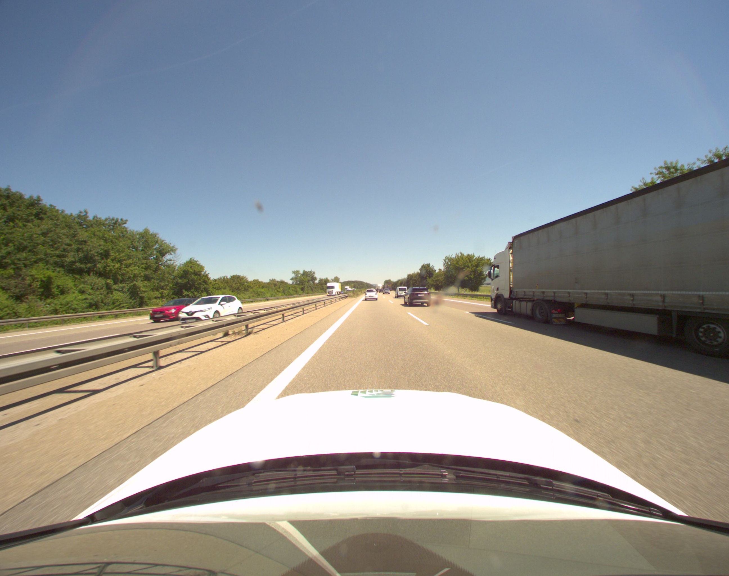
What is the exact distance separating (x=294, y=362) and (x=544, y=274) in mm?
10647

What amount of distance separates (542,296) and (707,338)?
5.44m

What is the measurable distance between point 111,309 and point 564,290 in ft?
118

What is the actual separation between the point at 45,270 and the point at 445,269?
198ft

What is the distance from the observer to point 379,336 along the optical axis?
877 cm

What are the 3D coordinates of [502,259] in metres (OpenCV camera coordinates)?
(7.44, -1.48, 15.23)

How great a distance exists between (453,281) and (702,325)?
2121 inches

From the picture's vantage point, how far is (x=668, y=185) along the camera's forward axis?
256 inches

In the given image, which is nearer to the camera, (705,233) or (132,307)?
(705,233)

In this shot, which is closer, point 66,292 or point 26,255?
point 26,255

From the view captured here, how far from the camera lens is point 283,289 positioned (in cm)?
7889

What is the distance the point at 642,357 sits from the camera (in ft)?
18.9

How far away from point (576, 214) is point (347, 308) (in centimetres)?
1537

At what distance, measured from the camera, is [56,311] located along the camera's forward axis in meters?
21.9

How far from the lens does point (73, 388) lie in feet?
14.5

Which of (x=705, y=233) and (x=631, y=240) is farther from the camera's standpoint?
(x=631, y=240)

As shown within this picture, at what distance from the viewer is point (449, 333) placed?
925cm

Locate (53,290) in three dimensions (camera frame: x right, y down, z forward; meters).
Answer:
(-26.04, 0.37, 22.46)

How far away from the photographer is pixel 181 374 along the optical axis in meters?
5.02

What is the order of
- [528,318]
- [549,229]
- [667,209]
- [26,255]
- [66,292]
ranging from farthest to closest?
[66,292] > [26,255] > [528,318] > [549,229] > [667,209]

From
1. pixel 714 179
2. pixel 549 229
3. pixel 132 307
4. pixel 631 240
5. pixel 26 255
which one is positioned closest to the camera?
pixel 714 179

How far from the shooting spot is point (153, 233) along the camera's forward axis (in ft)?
157

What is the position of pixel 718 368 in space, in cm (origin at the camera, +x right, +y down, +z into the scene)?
(638, 147, 499)
